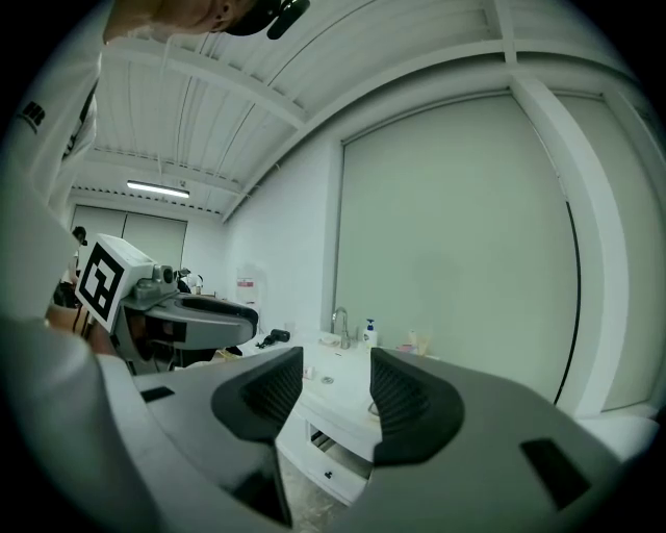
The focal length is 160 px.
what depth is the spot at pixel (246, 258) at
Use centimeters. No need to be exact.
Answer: Around 243 cm.
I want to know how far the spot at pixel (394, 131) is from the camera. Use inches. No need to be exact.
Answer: Somewhere near 40 in.
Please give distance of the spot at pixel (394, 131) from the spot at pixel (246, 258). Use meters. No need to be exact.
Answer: Straight line: 2.64 m.
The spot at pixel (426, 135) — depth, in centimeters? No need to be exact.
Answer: I'd say 86 cm.
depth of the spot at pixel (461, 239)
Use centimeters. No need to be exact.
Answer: Depth: 73 cm.
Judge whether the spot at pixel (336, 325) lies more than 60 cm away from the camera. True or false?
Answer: true
